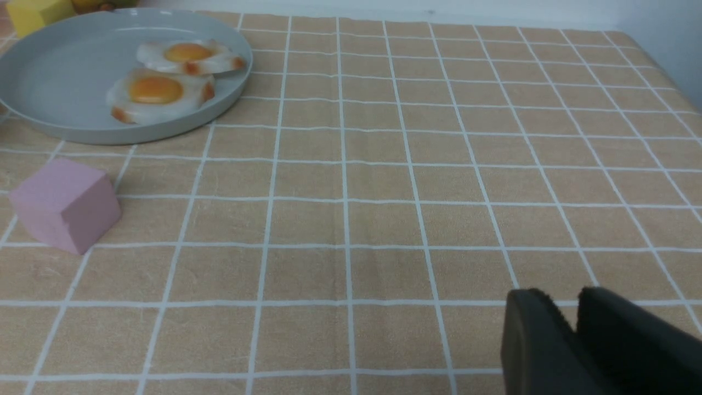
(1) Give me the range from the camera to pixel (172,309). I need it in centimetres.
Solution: 25 centimetres
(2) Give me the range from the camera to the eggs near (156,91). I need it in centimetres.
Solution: 37 centimetres
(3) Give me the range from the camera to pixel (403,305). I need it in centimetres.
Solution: 27 centimetres
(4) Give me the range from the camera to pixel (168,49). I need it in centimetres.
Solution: 42 centimetres
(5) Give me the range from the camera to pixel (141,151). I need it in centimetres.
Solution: 34 centimetres
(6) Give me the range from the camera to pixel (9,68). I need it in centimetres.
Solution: 37 centimetres
